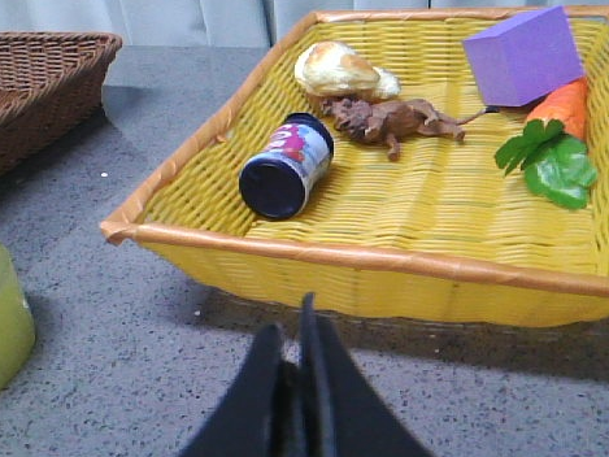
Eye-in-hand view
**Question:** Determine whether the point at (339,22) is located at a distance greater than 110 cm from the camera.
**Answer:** No.

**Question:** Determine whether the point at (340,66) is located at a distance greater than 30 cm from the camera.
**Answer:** Yes.

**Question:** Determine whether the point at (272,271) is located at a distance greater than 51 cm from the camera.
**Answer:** No.

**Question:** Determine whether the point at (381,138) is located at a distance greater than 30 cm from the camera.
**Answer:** Yes.

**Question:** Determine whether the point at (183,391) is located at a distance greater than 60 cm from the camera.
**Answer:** No.

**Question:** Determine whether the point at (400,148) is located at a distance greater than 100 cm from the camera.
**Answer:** No.

